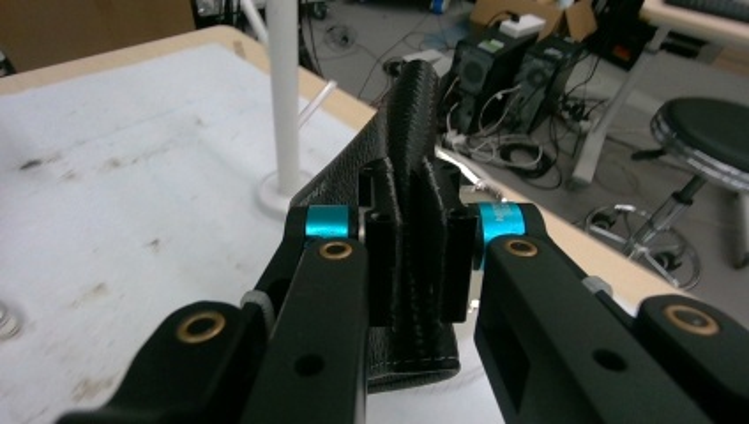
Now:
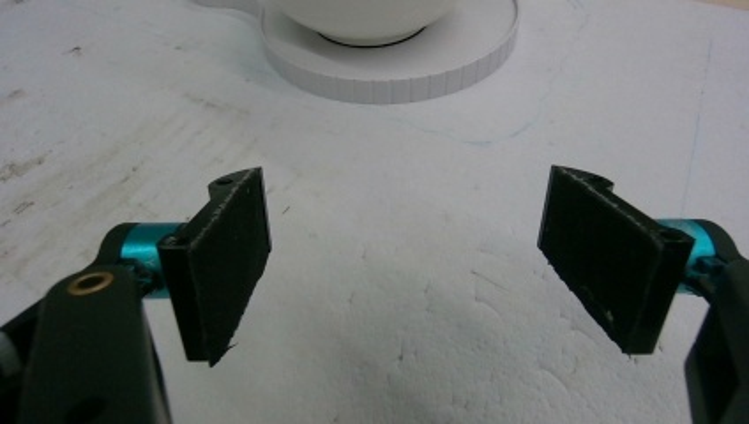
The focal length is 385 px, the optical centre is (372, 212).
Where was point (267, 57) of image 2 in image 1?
hidden
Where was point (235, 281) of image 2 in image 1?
on the gripper
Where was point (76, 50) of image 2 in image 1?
[155, 244]
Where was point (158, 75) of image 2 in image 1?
[218, 298]
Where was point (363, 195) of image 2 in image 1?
out of view
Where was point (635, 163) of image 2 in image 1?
out of view
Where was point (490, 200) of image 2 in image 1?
out of view
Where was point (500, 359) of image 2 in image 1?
out of view
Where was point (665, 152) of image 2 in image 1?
out of view
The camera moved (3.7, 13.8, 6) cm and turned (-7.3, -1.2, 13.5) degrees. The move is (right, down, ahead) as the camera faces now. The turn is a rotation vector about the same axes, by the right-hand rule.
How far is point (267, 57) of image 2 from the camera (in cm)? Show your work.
In image 1: hidden, so can't triangulate
Depth by eye ≈ 23.6 cm
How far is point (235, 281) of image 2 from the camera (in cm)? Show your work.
In image 1: it moves with the camera, so can't triangulate
Depth by eye ≈ 9.0 cm
